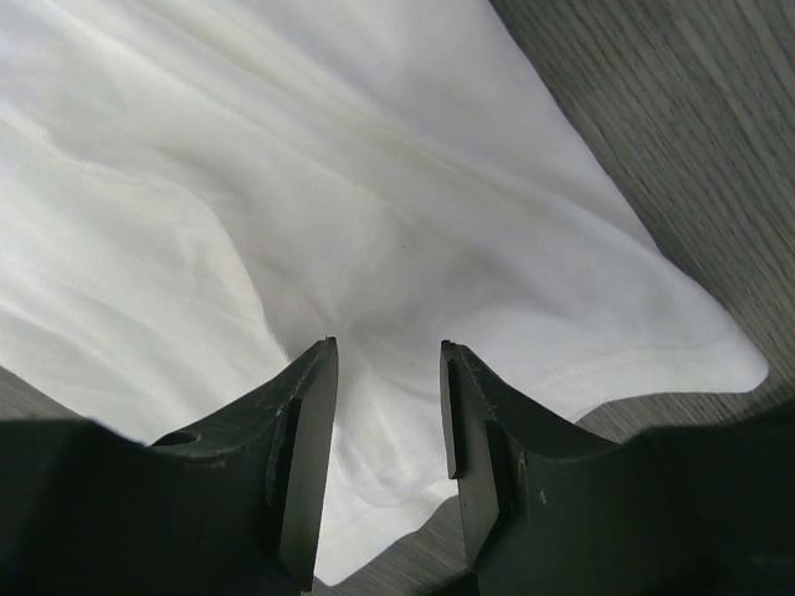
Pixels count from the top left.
Right now, the white cloth at column 241, row 180 is 7.1 cm from the gripper tips.
